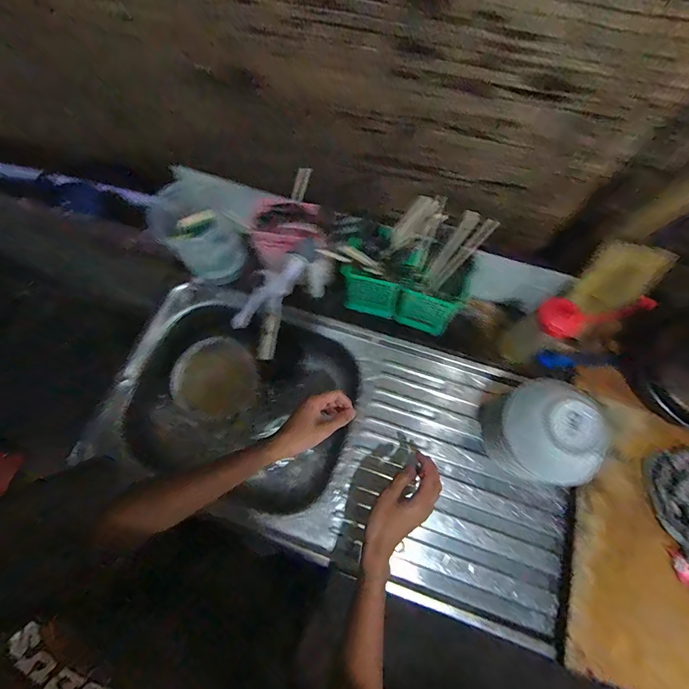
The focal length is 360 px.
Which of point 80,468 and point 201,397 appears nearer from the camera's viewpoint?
point 80,468

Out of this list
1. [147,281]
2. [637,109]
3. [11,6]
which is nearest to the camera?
[11,6]

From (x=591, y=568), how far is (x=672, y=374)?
1.160 feet

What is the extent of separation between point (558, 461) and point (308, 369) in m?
0.53

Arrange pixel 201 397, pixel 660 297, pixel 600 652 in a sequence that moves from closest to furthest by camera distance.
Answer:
1. pixel 600 652
2. pixel 660 297
3. pixel 201 397

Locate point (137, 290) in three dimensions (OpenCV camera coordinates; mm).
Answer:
(-513, -134, 881)

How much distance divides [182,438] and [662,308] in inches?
37.28

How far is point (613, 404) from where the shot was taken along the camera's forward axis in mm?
657

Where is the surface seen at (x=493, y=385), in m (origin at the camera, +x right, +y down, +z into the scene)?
(0.287, 0.079, 0.685)

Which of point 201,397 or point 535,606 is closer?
point 535,606

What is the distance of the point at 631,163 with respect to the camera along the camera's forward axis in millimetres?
512

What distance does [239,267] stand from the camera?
2.527ft

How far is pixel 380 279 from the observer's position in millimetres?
630

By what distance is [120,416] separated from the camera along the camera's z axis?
712 mm

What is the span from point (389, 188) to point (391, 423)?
438 millimetres

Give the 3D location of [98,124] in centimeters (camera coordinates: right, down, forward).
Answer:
(-51.8, -46.3, 75.1)

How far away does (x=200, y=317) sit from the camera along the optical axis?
0.80 meters

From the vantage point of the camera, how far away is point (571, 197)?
58.0 centimetres

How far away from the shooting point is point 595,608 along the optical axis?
551 millimetres

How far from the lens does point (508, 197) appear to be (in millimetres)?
623

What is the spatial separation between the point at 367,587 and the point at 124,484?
19.77 inches

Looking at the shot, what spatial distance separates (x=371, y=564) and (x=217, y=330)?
57.9cm

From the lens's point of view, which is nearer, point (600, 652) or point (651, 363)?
point (600, 652)
